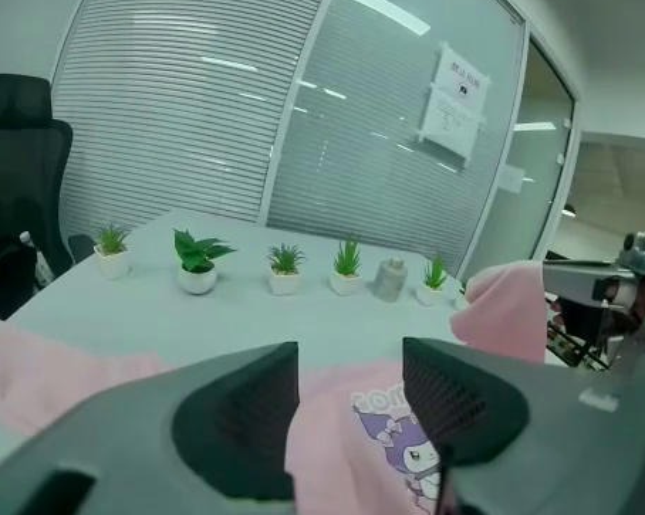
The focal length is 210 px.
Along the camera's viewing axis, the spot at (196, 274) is 31.5 cm out.
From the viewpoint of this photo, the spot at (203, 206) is 73.8 cm away.
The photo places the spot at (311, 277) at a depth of 49.2 cm.
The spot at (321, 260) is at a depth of 60.2 cm.
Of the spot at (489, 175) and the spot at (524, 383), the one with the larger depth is the spot at (489, 175).
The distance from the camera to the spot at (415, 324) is 40.1 cm.
